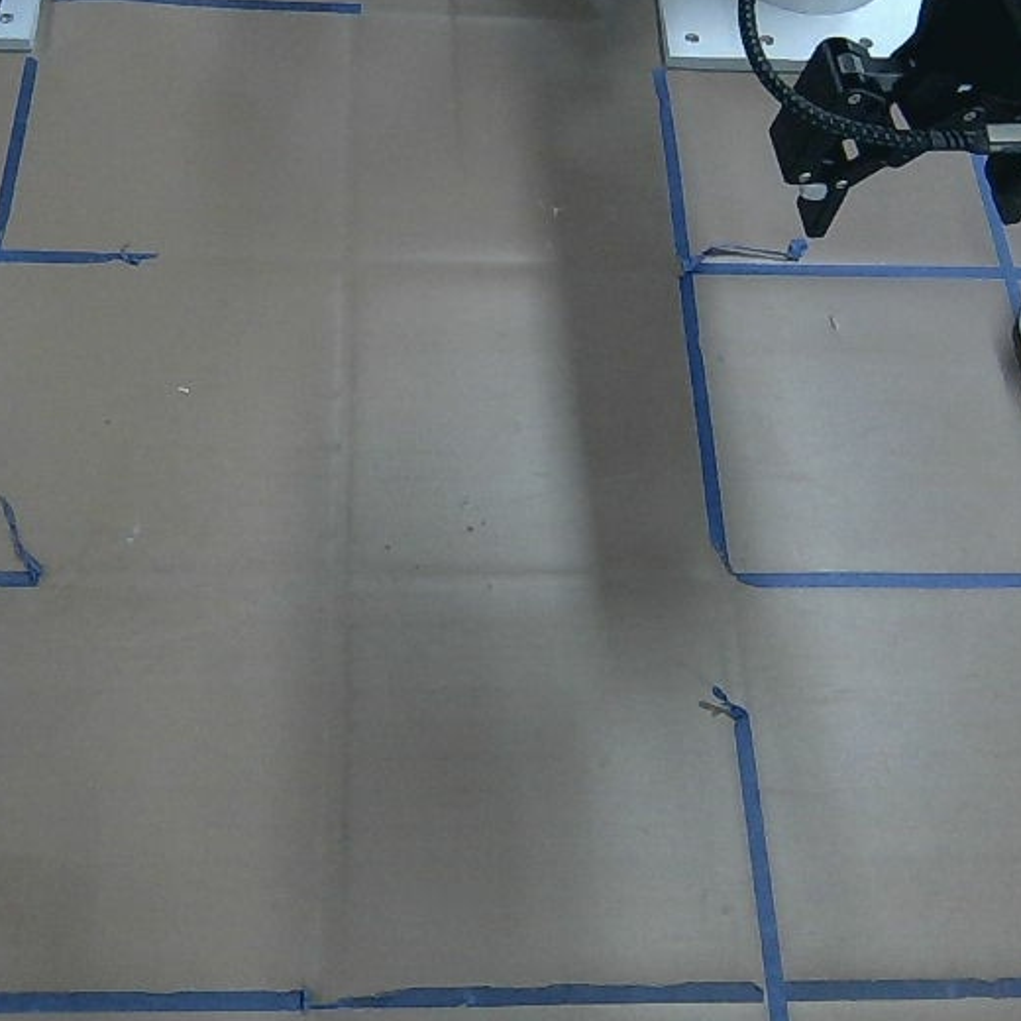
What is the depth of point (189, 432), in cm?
90.1
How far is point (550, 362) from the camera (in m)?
0.94
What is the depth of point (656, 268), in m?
0.98
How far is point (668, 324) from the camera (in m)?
0.96
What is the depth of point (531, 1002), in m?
0.74
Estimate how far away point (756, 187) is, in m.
1.03
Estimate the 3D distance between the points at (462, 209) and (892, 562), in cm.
38.6
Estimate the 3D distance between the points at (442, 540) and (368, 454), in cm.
7.7
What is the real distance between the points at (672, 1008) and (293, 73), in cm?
69.8
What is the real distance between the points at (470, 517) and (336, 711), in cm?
15.0
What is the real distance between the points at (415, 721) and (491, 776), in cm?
5.5
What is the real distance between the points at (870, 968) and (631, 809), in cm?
15.3
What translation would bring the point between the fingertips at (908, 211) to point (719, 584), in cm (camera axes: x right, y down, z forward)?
-3.7, 20.6, 24.8
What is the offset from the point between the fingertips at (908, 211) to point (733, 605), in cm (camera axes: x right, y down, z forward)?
-3.0, 21.8, 23.9
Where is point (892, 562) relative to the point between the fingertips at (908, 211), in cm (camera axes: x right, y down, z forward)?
7.6, 19.4, 25.9
